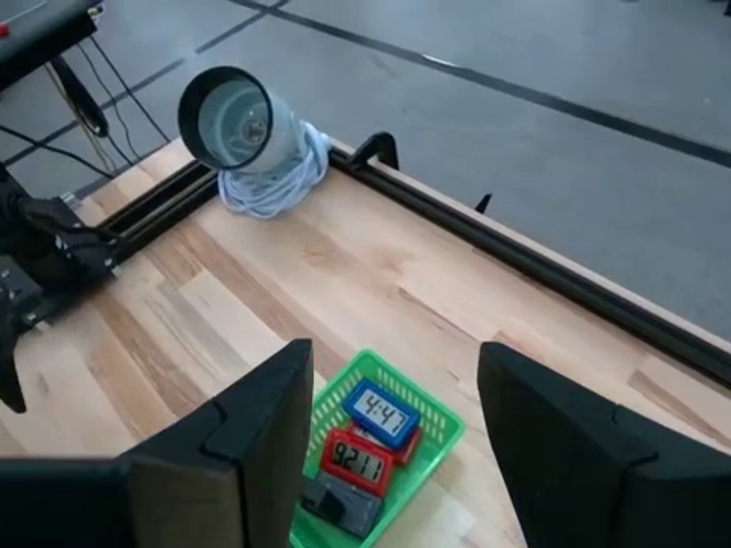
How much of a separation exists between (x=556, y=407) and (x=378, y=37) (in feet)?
9.982

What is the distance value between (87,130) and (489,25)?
215.0 cm

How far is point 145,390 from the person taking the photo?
20.44 inches

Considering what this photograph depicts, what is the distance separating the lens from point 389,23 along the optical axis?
288.3cm

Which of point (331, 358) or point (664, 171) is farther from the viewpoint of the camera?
point (664, 171)

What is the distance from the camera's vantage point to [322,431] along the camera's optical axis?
0.438 m

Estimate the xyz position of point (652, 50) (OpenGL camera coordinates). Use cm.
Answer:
(131.8, 102.5, -230.3)

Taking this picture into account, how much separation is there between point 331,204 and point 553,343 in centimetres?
32.6

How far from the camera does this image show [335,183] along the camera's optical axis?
681mm

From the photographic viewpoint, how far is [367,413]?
433 mm

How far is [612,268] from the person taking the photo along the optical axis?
159.3cm

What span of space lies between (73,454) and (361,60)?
2572 mm

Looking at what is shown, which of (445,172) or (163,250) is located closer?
(163,250)

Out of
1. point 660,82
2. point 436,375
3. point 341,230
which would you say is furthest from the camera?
point 660,82

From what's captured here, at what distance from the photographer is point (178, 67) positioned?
2.920m

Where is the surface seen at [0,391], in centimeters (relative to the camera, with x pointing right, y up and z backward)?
(-33.1, -10.7, -43.6)

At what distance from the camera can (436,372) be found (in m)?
0.483
